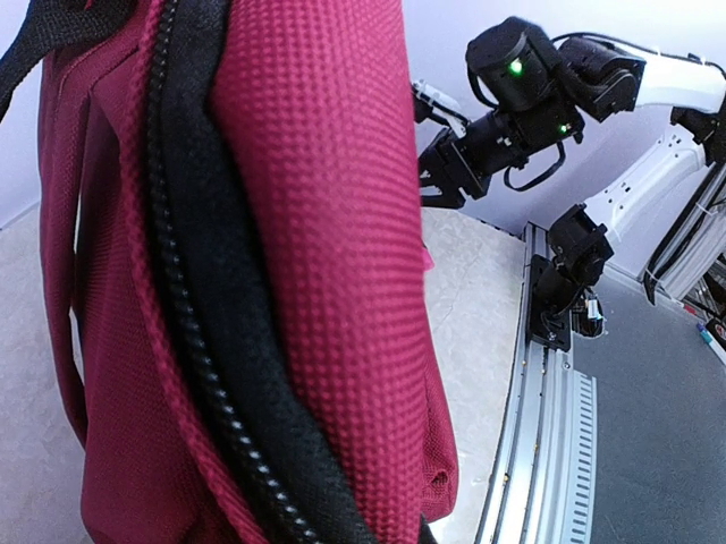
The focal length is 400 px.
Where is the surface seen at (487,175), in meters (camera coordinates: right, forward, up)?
(0.118, 0.366, 0.094)

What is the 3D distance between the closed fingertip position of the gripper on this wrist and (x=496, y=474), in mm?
329

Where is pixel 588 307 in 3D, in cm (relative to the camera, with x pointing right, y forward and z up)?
(36.2, 57.8, -5.6)

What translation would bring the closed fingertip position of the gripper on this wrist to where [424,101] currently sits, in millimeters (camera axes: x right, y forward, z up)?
(56, 259, 213)

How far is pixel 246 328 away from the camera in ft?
0.16

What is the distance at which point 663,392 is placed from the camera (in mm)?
480

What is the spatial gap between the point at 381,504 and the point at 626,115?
74.6 centimetres

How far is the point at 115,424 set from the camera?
2.92 inches

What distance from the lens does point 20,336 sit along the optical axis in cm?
32.4

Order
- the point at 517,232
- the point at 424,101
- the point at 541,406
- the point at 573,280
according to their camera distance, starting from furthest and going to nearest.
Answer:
the point at 517,232, the point at 573,280, the point at 541,406, the point at 424,101

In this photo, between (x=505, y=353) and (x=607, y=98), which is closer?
(x=607, y=98)

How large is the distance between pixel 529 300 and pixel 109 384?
1.870ft

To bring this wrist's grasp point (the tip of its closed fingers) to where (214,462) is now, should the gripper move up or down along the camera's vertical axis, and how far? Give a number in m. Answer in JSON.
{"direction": "up", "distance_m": 0.024}

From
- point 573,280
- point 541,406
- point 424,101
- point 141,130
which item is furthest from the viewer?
point 573,280

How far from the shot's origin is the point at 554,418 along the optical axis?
414mm

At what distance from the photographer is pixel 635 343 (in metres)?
0.55

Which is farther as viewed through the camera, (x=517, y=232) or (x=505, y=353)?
(x=517, y=232)

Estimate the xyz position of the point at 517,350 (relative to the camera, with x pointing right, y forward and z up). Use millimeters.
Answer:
(199, 487, -101)

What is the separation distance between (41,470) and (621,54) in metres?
0.62

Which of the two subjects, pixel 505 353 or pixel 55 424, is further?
pixel 505 353

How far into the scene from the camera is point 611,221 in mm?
448

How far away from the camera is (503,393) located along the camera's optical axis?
0.43 meters

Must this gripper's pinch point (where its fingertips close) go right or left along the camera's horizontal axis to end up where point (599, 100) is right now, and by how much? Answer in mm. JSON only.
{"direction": "right", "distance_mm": 187}

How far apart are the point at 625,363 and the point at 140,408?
633 millimetres

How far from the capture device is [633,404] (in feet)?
1.49

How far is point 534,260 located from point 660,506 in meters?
0.43

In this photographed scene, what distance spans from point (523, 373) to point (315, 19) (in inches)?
19.12
